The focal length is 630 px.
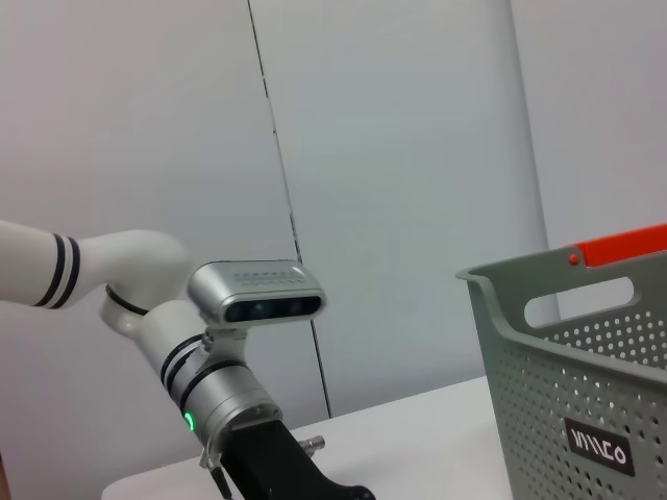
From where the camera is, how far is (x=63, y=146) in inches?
30.94

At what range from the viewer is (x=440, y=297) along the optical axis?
904 millimetres

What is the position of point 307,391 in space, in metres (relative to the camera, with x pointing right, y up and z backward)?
(-0.044, -0.193, -0.871)

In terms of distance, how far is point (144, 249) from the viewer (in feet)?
1.848

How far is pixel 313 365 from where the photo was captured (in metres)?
0.871

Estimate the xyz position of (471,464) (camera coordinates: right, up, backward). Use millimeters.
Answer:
(125, -203, -608)

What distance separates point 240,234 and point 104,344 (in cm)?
21.8

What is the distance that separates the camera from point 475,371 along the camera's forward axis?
3.021 ft

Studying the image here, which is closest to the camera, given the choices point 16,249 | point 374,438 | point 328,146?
point 16,249

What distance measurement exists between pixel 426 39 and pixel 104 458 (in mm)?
697

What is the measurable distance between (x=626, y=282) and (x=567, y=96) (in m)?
0.249

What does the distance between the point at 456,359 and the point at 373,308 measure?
146 millimetres

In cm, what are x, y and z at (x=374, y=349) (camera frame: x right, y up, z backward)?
(4.8, -13.8, -88.8)

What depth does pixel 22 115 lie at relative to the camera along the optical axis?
77.3 cm

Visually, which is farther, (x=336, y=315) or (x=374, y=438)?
(x=336, y=315)

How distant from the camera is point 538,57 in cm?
83.7

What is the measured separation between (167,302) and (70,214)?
30.2 cm

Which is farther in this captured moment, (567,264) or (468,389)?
(468,389)

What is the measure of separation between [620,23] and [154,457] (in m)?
0.766

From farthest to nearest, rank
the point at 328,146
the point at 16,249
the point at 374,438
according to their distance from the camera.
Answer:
the point at 328,146
the point at 374,438
the point at 16,249

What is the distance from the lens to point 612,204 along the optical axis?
776mm

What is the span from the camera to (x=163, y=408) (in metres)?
0.819
